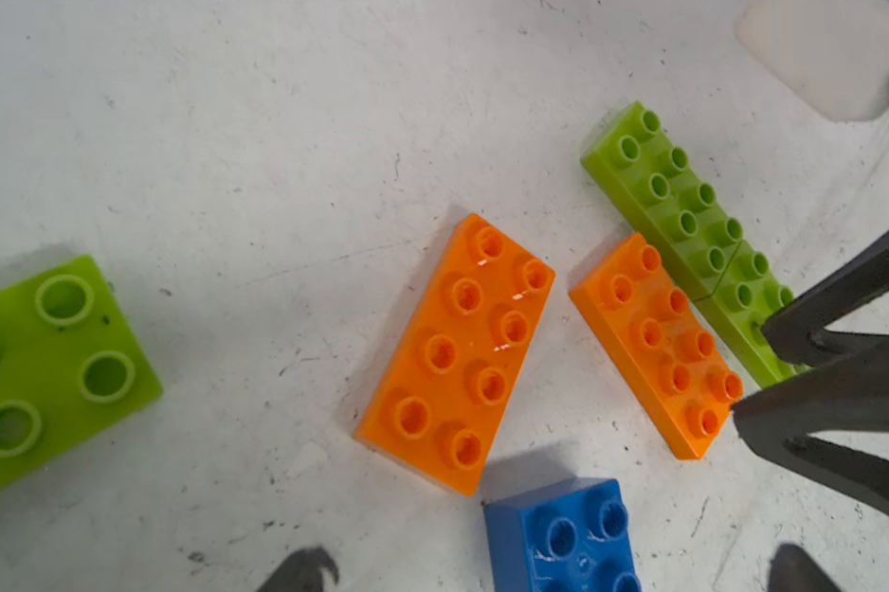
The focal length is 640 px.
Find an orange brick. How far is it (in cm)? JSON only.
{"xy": [455, 367], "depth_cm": 16.2}
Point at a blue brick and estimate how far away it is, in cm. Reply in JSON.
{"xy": [562, 565], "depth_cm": 15.5}
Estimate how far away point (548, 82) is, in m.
0.22
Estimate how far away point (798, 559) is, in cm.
8.9
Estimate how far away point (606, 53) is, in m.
0.24
